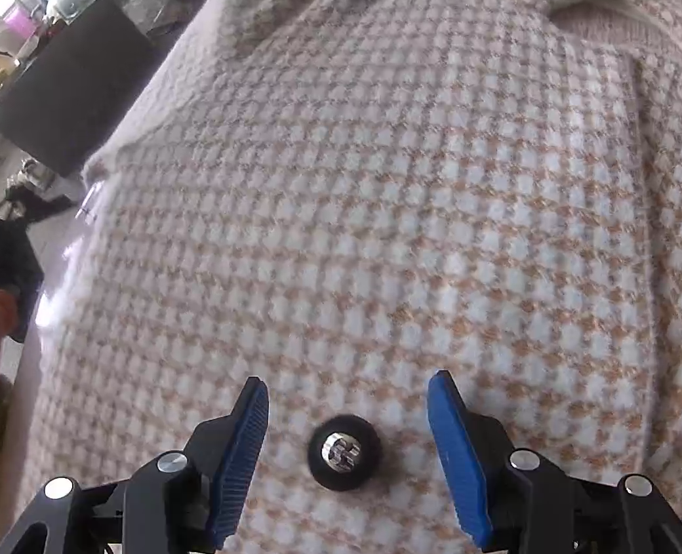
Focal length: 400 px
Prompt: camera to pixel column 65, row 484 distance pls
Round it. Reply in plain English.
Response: Relative to the camera, pixel column 65, row 484 sits at a depth of 6cm.

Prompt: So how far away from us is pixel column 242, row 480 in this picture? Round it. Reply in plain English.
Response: Pixel column 242, row 480 is at a depth of 9cm.

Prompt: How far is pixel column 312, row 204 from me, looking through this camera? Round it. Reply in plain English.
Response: From the viewpoint of this photo, pixel column 312, row 204 is 18cm away.

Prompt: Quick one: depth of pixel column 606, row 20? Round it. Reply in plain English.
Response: Pixel column 606, row 20 is at a depth of 17cm.

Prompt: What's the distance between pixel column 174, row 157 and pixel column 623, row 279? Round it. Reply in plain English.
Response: Measured point to point, pixel column 174, row 157 and pixel column 623, row 279 are 23cm apart.

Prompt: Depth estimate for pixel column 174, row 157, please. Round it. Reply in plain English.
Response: From the look of it, pixel column 174, row 157 is 22cm from the camera.

